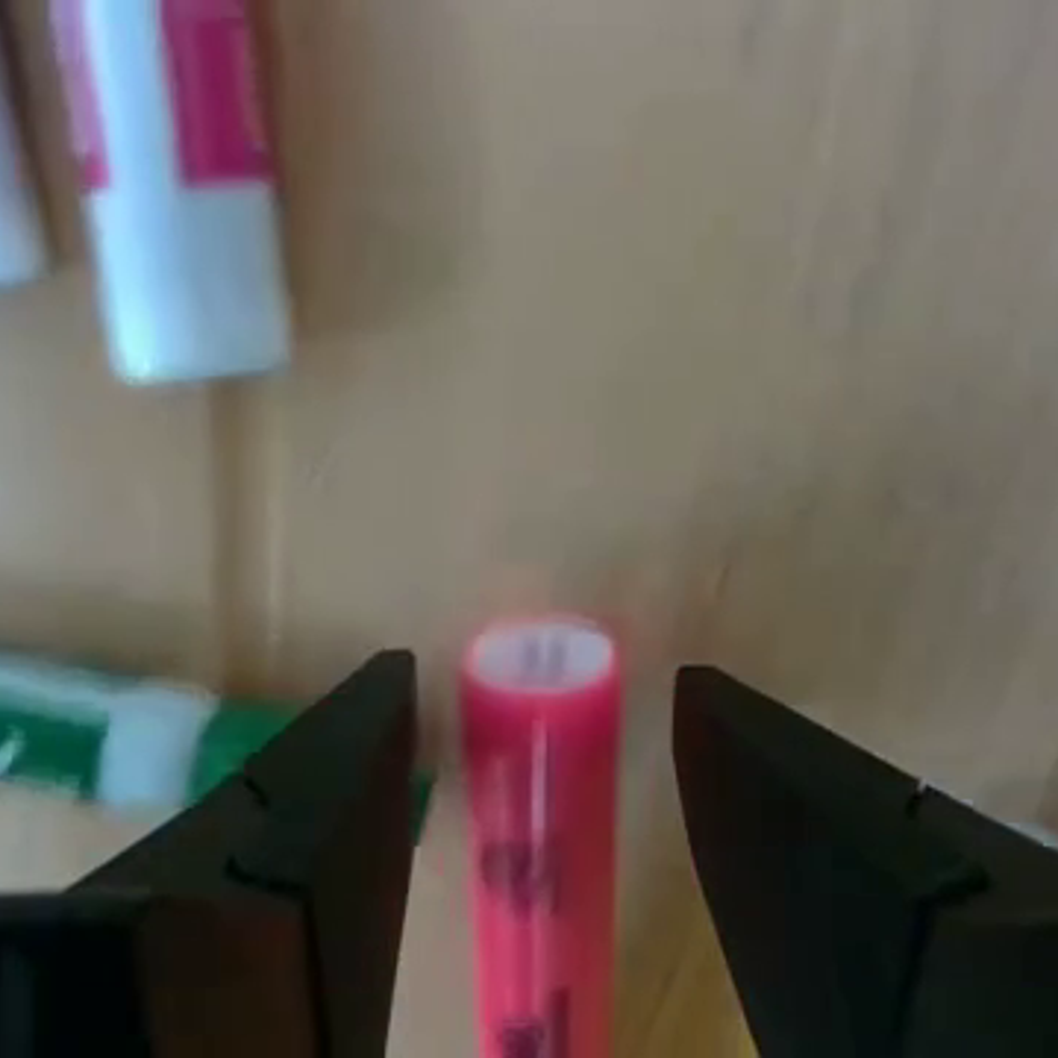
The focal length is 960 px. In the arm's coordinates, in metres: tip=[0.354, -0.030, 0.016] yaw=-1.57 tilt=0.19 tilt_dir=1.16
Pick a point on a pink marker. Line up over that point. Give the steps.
Pink marker: at (539, 809)
Spot straight below the gripper: (551, 703)
Gap right in the image: about -0.001 m
Gap up in the image: about -0.011 m
Image right, in the arm's axes = (cos(yaw), sin(yaw)) = (cos(-1.57), sin(-1.57)) = (0.001, -1.000)
Image up, in the arm's axes = (-sin(yaw), cos(yaw)) = (1.000, 0.001)
Move = gap right * image right + gap up * image up = -0.001 * (0.001, -1.000) + (-0.011) * (1.000, 0.001) = (-0.011, 0.001) m
Target = tip + move = (0.354, -0.030) + (-0.011, 0.001) = (0.343, -0.029) m
Distance to move = sqrt((-0.011)^2 + 0.001^2) = 0.011 m
Lined up to begin with (within 0.02 m)? 0.011 < 0.02, so yes
